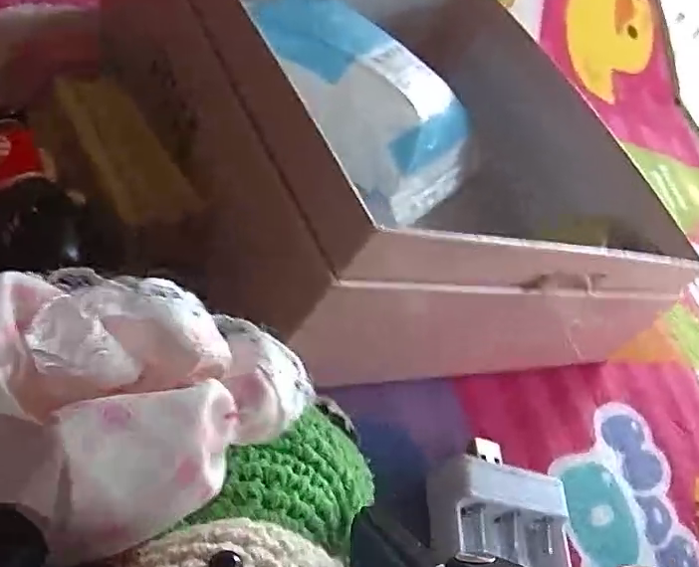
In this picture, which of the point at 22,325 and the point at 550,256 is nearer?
the point at 22,325

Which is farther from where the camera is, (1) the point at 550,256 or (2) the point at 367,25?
(2) the point at 367,25

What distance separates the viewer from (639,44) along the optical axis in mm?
573

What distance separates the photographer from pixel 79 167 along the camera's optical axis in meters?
0.199

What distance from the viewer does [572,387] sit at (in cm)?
30.4

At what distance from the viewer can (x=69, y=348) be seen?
10.7 cm

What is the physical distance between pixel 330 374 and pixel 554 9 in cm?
39.9

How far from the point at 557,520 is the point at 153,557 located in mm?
160

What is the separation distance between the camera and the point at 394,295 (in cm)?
19.3

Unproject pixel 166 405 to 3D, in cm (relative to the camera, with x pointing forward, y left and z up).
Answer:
(10.9, 2.7, -1.8)

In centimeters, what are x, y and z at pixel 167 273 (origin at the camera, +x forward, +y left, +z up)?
(20.8, 5.1, 0.3)

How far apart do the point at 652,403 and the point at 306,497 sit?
26.3 cm

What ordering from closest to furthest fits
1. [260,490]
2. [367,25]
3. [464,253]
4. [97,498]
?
[97,498] < [260,490] < [464,253] < [367,25]

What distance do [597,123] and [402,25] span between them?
11.5 centimetres

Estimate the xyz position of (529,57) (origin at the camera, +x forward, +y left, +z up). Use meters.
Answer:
(0.363, -0.095, 0.116)

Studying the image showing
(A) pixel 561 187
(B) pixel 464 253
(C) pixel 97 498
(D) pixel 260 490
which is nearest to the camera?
(C) pixel 97 498

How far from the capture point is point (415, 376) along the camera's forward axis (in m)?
0.246

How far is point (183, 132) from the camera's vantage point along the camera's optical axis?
0.759 feet

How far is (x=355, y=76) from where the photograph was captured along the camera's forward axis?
283 mm

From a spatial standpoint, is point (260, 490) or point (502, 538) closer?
point (260, 490)

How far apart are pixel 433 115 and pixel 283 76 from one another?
0.115 m

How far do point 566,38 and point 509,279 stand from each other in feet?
1.215

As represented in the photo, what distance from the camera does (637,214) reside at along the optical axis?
0.315m
